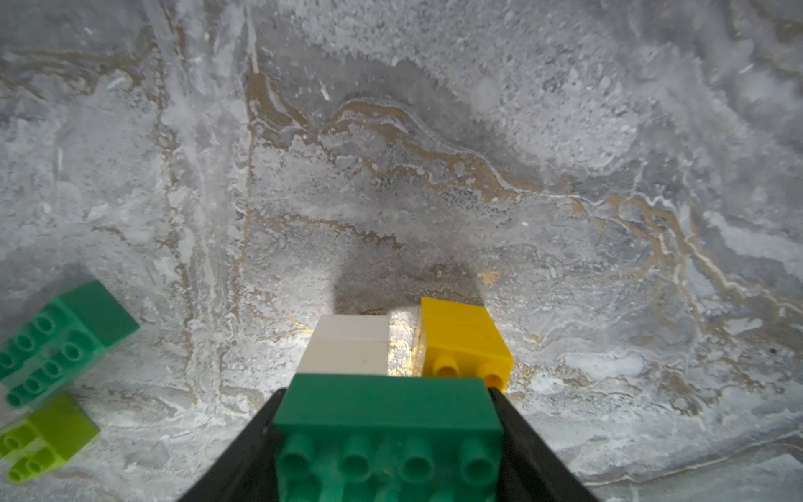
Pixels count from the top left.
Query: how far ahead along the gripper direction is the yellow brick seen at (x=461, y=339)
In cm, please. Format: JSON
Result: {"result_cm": 1.5}
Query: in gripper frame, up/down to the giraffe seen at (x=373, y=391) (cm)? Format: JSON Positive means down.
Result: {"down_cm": -1.9}
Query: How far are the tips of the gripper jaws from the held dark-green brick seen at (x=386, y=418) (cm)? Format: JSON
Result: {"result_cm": 2.6}
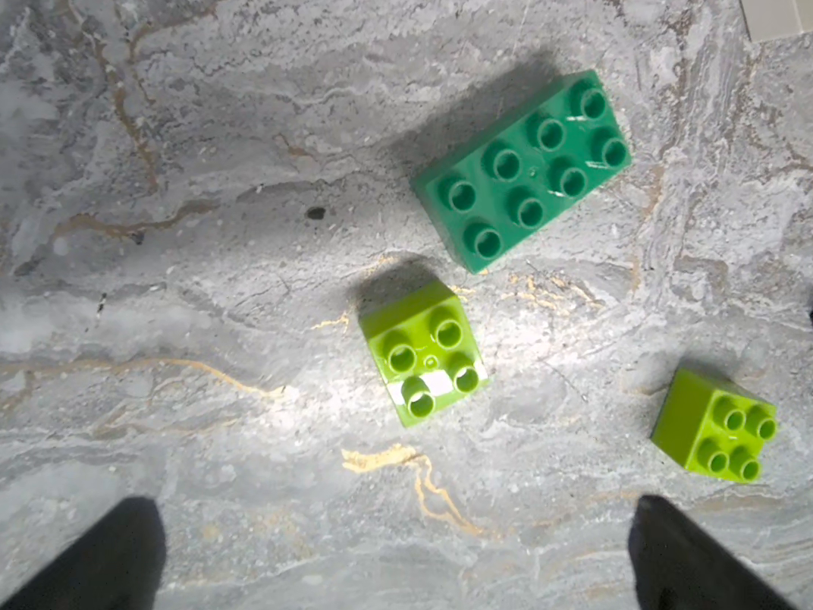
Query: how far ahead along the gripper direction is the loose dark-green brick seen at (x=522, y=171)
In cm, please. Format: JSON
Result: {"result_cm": 7.9}
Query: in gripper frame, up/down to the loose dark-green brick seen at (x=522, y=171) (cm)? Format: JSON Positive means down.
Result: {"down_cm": -3.9}
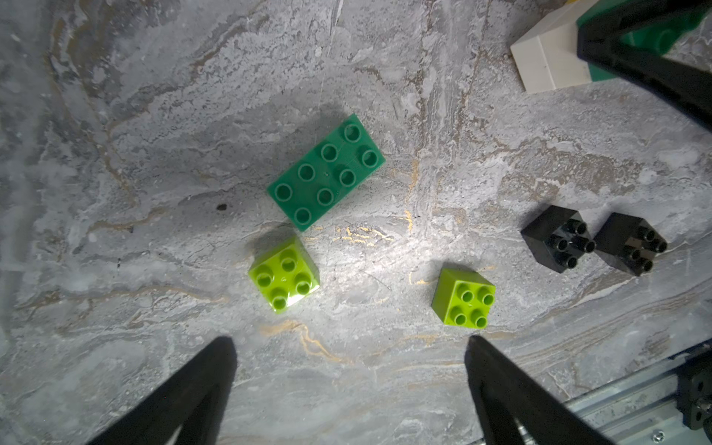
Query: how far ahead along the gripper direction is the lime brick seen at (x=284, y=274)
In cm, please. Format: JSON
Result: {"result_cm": 5.2}
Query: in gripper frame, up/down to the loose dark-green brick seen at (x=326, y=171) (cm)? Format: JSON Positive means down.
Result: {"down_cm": -4.5}
